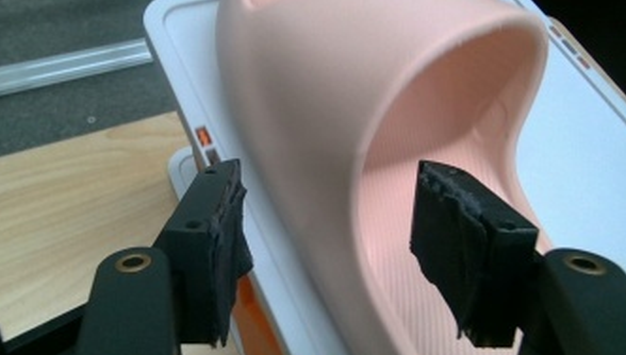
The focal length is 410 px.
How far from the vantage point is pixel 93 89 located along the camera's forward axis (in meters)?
1.089

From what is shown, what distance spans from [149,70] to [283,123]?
1.136m

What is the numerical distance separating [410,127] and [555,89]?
0.403 feet

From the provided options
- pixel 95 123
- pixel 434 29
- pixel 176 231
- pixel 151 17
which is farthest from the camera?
pixel 95 123

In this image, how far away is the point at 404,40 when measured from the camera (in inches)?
5.40

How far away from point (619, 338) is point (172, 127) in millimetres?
360

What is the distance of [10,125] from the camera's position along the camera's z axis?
0.989 m

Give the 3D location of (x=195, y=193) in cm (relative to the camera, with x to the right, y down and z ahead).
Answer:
(-2.7, 0.4, 9.2)

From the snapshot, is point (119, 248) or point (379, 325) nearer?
point (379, 325)

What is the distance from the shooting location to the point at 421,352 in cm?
15.5

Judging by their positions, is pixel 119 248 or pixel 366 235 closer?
pixel 366 235

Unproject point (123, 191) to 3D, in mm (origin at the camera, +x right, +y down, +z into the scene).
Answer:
(-158, 12, 330)

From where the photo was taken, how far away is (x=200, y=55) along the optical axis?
0.656 ft

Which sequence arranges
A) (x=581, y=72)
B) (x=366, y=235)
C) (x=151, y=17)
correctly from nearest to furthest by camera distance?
(x=366, y=235)
(x=151, y=17)
(x=581, y=72)

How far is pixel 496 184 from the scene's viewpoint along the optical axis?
0.615ft

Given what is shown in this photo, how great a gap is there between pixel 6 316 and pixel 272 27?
27.5 cm

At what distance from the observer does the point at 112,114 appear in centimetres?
106.8

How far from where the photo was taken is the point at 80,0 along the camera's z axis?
1.213 meters

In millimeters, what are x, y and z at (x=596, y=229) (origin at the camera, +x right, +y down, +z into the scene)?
(138, 25, 207)

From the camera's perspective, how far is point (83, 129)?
1.030m

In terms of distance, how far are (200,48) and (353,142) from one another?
112mm

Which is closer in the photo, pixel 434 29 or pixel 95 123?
pixel 434 29

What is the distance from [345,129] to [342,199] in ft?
0.078
